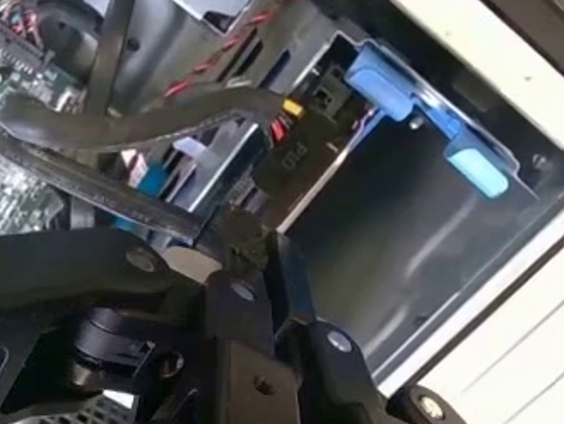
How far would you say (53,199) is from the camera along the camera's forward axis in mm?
309

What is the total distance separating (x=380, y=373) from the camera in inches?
7.53

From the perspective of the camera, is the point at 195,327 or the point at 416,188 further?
the point at 416,188

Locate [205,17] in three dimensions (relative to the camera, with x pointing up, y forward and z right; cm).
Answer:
(5.7, 20.7, -2.3)

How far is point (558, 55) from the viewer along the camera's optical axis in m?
0.148

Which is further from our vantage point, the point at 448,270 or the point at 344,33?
the point at 448,270

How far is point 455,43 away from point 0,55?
20.5 cm

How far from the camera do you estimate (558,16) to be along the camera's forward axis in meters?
0.144

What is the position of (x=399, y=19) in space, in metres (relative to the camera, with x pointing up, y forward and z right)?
(0.044, 0.163, 0.026)

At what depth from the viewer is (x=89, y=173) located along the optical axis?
0.482ft

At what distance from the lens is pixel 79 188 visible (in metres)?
0.146

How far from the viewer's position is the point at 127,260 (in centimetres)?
10.8

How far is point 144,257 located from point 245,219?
3.9 cm

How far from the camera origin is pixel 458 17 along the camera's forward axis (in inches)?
5.65

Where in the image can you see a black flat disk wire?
(48,130)

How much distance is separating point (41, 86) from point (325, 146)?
0.168 m

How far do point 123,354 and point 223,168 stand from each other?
0.265 ft

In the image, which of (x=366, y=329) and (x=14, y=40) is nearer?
(x=366, y=329)
